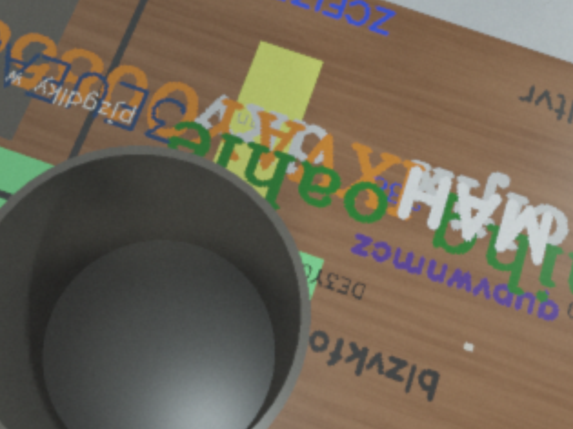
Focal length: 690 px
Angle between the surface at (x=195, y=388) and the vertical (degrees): 90
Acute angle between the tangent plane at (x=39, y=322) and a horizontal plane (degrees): 88
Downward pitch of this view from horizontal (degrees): 70
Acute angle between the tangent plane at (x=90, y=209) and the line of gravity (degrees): 1
